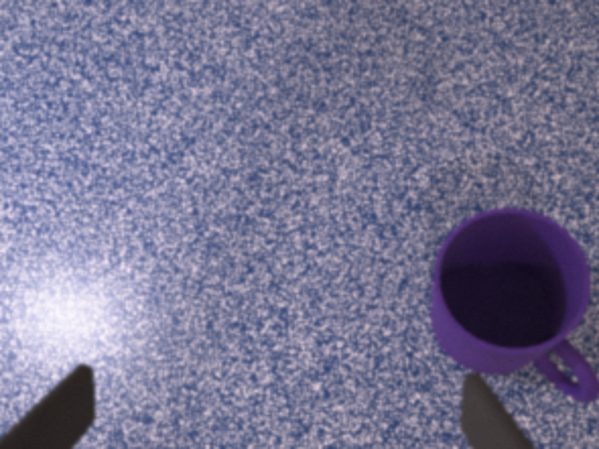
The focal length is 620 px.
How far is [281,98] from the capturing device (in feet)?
1.684

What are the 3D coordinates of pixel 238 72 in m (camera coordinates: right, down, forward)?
(-0.051, -0.129, 0.530)

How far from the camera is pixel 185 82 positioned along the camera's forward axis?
53.6 cm

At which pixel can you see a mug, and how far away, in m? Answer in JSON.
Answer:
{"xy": [512, 297], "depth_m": 0.420}

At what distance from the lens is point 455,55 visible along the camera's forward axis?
497 mm

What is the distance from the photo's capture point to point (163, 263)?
1.581 ft

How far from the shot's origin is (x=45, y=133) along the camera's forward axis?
0.545 m

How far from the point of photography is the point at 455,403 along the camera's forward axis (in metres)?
0.407

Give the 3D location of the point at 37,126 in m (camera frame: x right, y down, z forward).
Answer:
(-0.229, -0.085, 0.549)

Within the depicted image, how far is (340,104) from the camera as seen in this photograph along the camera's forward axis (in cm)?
50.1

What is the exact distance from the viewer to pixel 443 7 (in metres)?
0.515
